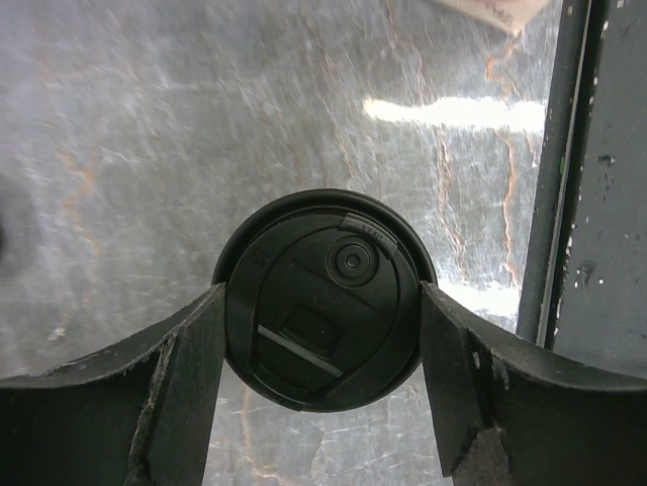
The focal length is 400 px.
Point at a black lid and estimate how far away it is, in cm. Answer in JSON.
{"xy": [321, 270], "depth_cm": 14.2}
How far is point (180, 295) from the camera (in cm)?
27.1
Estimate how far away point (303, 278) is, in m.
0.142
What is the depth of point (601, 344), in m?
0.263
